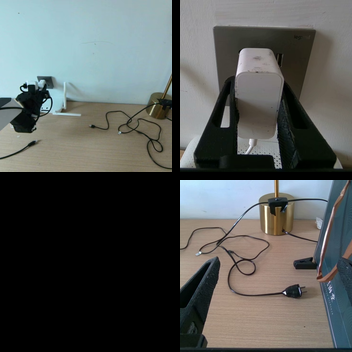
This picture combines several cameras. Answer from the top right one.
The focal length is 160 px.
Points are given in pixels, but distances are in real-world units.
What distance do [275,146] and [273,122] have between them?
0.092 meters

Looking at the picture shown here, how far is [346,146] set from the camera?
20.2cm

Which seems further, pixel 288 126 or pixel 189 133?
pixel 189 133

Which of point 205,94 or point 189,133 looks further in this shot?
point 189,133

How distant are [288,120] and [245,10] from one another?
0.295 ft

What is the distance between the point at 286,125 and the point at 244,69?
0.041 metres

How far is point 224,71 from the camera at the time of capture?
0.465 ft

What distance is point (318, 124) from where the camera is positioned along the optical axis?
0.182 meters

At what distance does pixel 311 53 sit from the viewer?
0.463ft

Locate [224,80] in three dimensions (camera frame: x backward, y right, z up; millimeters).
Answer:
(-147, -41, 6)

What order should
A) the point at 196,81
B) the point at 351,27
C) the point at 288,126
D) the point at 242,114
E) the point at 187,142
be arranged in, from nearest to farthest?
the point at 288,126 < the point at 242,114 < the point at 351,27 < the point at 196,81 < the point at 187,142

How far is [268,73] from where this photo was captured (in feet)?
0.311

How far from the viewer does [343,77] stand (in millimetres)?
154

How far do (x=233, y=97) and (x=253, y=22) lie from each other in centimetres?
6.6

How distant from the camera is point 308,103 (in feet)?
0.546

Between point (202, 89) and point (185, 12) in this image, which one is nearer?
point (185, 12)

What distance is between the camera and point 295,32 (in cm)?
12.6

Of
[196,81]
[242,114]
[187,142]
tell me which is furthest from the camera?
[187,142]

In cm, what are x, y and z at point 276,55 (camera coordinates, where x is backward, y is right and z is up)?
(-13.5, 0.8, 2.6)

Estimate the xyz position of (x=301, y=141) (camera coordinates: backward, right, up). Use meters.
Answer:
(-0.075, 0.016, -0.026)

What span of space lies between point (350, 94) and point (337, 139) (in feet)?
0.211

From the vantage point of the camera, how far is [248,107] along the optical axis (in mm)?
106

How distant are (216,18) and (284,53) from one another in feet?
0.213
